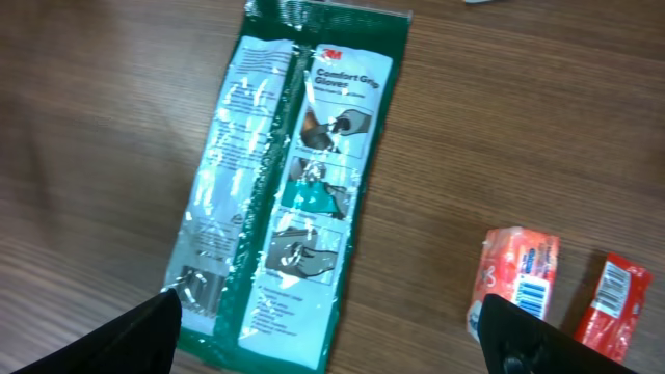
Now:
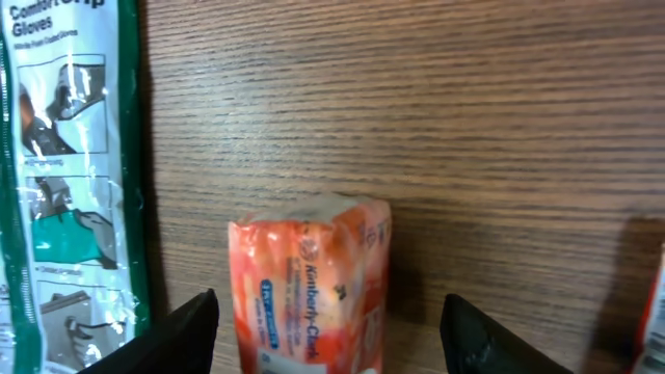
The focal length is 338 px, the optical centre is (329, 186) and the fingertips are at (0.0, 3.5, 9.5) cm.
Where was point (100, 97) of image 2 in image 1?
[365, 130]
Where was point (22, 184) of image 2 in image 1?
[289, 159]
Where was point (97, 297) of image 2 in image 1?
[322, 234]
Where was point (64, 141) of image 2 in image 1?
[335, 145]
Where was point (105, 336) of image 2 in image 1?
[322, 258]
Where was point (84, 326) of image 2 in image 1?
[309, 249]
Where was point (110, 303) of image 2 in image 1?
[332, 239]
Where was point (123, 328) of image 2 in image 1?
[335, 256]
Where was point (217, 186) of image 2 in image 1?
[409, 193]
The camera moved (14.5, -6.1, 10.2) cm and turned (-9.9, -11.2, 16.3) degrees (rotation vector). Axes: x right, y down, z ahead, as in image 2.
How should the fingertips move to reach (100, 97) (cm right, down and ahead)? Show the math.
Same point in image 1: (365, 130)
Lens distortion: small
Corrected for the turn = (365, 130) rotated by (9.9, 11.2, -16.3) degrees = (409, 46)
Parallax in x = 409 - 100 = 309 px
Pixels from centre = 409 - 329 = 80 px
Depth = (focal length * move right - pixels from centre * move ahead) / parallax = (338 * 14.5 - 80 * 10.2) / 309 = (4901 - 816) / 309 = 4085 / 309 = 13.2 cm
Right of the camera: about -9.1 cm
Down from the camera: about -3.5 cm
From the fingertips = (right, down, depth) - fingertips = (-9.1, -3.5, 13.2) - (0.0, 3.5, 9.5) = (-9.1, -7.0, 3.7) cm
Between the fingers? no
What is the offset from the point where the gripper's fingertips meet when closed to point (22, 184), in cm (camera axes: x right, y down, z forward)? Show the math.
Same point in image 1: (289, 159)
Lens distortion: small
Corrected for the turn = (289, 159) rotated by (9.9, 11.2, -16.3) degrees = (340, 103)
Parallax in x = 340 - 22 = 318 px
Pixels from centre = 340 - 329 = 11 px
Depth = (focal length * move right - pixels from centre * move ahead) / parallax = (338 * 14.5 - 11 * 10.2) / 318 = (4901 - 112.2) / 318 = 4788.8 / 318 = 15.1 cm
Right of the camera: about -13.9 cm
Down from the camera: about -0.1 cm
From the fingertips = (right, down, depth) - fingertips = (-13.9, -0.1, 15.1) - (0.0, 3.5, 9.5) = (-13.9, -3.6, 5.6) cm
Between the fingers? no
